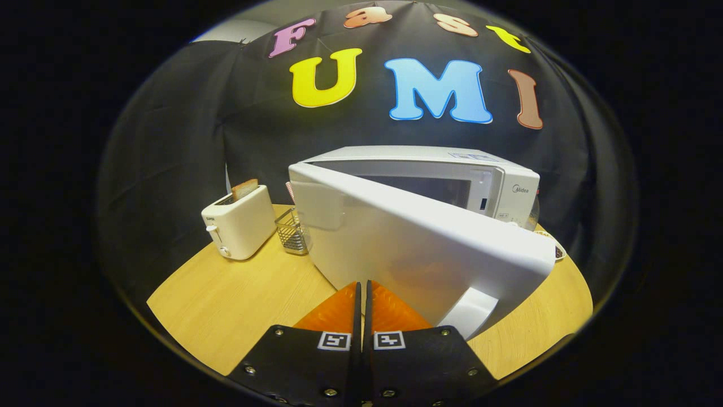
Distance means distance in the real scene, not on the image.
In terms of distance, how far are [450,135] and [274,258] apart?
26.89 inches

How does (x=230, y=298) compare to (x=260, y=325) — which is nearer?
(x=260, y=325)

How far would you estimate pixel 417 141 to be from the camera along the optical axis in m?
0.575

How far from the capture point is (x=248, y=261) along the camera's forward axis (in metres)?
0.398

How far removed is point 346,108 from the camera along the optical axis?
57.4 centimetres

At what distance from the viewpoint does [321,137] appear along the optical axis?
64.2cm

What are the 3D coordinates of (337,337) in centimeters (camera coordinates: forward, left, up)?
(6.6, 1.3, -6.7)

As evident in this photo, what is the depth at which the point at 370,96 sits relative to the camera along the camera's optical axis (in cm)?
53.4

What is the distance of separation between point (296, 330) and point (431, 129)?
65.8 centimetres

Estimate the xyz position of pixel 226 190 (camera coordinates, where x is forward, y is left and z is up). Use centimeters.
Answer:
(77.0, 74.1, 12.1)

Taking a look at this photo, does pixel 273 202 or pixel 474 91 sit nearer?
pixel 474 91

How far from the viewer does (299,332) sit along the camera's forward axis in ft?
0.219

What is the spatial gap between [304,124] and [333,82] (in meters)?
0.224

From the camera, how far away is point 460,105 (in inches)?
18.33

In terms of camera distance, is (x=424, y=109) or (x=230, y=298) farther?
(x=424, y=109)

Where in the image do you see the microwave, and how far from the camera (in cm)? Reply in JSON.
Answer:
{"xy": [440, 169], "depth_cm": 24.5}

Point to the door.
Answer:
(417, 243)

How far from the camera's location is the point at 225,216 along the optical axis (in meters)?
0.330
